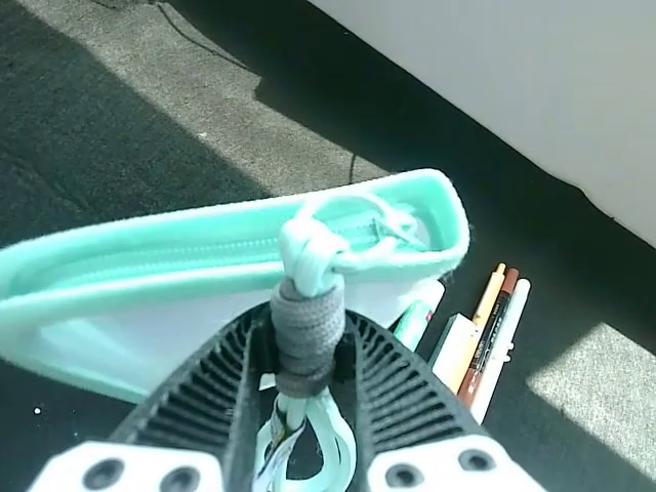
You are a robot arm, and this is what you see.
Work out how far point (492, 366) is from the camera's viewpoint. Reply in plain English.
From where the picture was taken, point (492, 366) is about 356 millimetres away.
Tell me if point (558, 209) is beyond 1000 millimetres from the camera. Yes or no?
No
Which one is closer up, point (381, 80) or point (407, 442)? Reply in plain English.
Between point (381, 80) and point (407, 442), the one that comes first in depth is point (407, 442).
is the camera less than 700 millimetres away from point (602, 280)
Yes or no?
Yes
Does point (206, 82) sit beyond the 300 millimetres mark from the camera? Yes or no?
Yes
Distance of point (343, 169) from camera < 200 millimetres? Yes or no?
No
